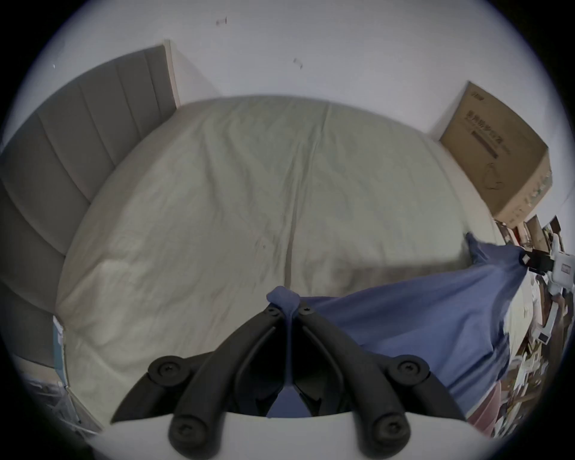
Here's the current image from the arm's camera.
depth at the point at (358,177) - 33.1 centimeters
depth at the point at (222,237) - 23.6 centimeters
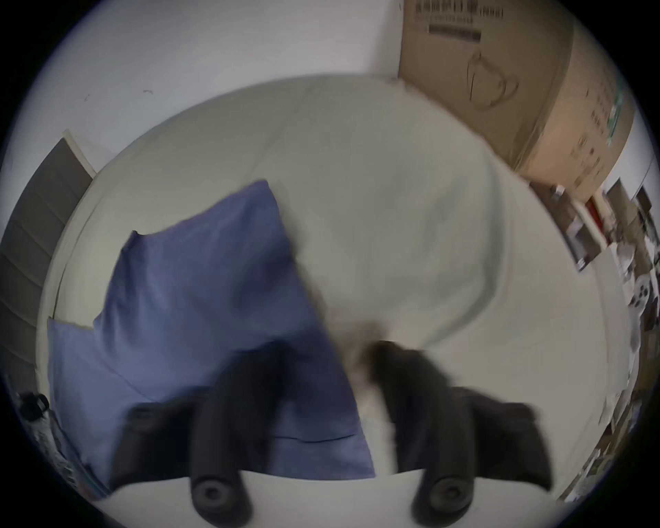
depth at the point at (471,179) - 17.9 centimeters
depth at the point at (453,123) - 26.3 centimeters
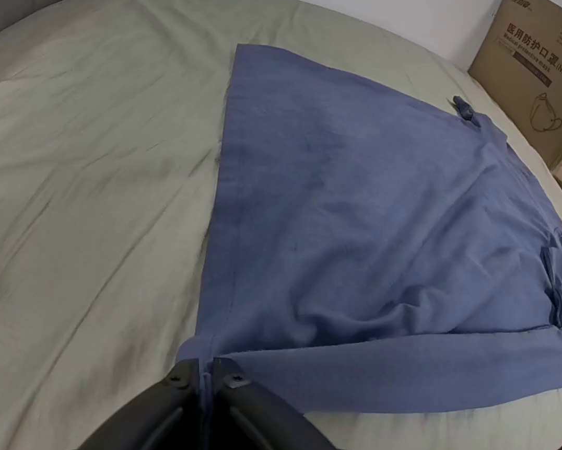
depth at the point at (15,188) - 15.5 centimeters
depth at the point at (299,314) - 16.0 centimeters
